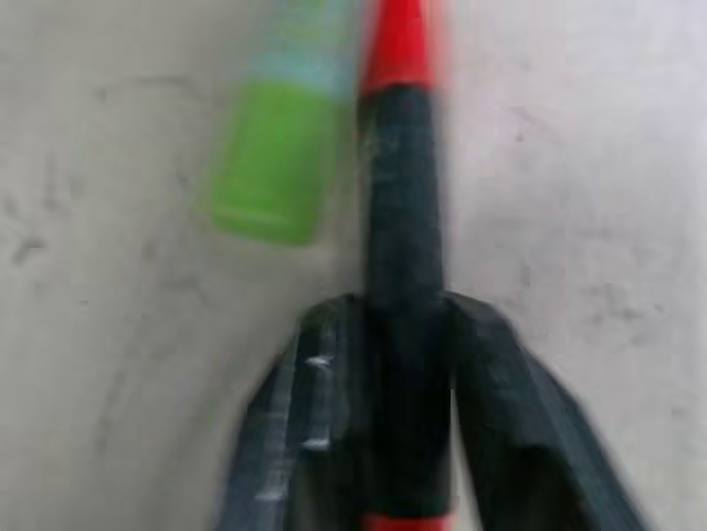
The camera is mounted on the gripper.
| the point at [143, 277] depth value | 9.8 centimetres |
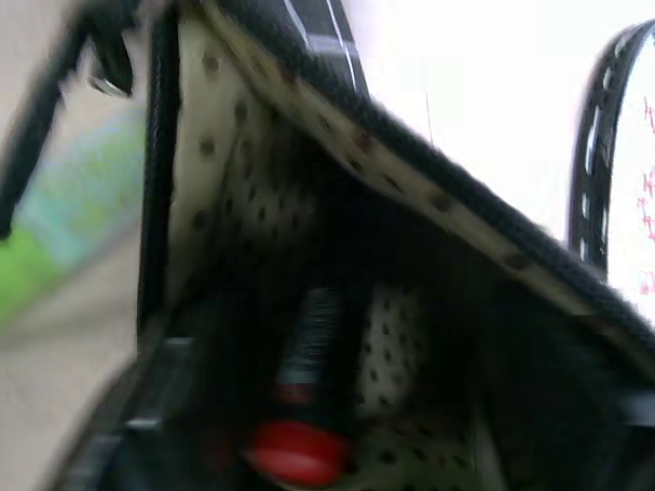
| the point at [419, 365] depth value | 13.6 centimetres |
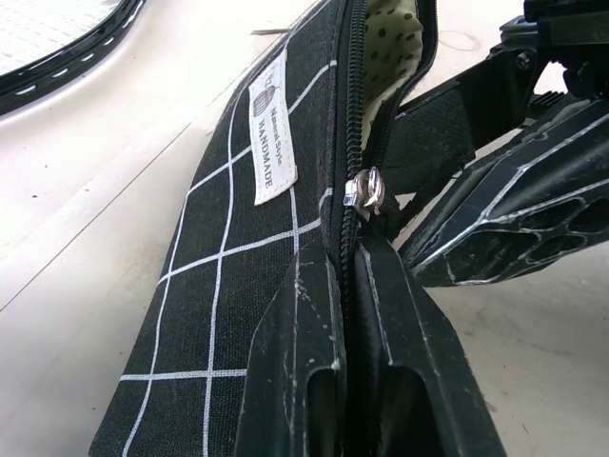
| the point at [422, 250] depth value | 8.6 centimetres |
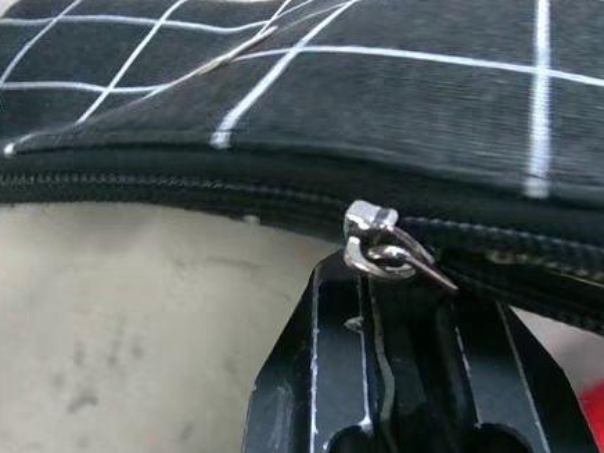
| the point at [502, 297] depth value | 6.8 centimetres |
